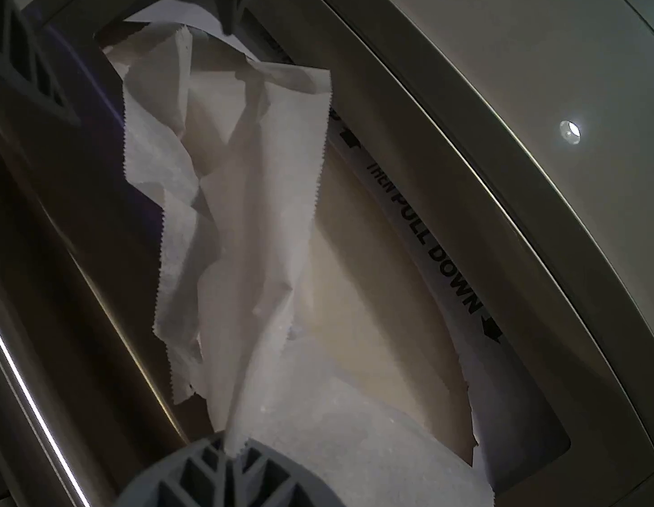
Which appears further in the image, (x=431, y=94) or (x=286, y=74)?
(x=431, y=94)

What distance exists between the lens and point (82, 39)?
0.24 m

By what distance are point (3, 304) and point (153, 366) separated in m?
0.08

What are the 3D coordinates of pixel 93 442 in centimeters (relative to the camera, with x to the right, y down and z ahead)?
(-11.7, 9.6, 19.5)

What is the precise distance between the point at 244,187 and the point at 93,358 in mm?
123

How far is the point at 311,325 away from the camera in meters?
0.21

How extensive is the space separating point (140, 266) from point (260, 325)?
117 millimetres

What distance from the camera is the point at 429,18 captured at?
0.24 meters

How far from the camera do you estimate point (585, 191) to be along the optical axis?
0.22 meters

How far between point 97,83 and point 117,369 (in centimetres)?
16.2

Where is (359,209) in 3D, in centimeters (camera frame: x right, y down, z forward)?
(1.6, -2.2, 22.1)

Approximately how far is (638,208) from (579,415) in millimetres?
102

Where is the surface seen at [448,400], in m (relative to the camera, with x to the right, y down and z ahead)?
(0.059, 0.067, 0.208)

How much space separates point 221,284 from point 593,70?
0.710 feet

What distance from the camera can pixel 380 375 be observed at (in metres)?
0.21

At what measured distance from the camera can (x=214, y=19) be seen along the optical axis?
9.48 inches

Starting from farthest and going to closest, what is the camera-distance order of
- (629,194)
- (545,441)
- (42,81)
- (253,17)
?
(253,17)
(629,194)
(545,441)
(42,81)

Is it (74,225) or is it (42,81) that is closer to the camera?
(42,81)

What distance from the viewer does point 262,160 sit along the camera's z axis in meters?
0.16

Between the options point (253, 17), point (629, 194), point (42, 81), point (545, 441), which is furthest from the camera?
point (253, 17)

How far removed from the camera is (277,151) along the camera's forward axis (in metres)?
0.16

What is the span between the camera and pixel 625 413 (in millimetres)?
191

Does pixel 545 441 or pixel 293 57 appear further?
pixel 293 57
